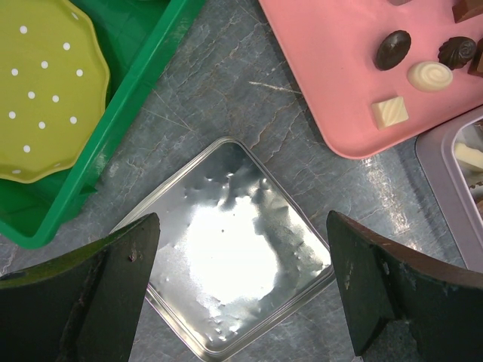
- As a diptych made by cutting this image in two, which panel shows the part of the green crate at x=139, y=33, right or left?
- Left.
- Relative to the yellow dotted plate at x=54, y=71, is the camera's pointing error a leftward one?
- No.
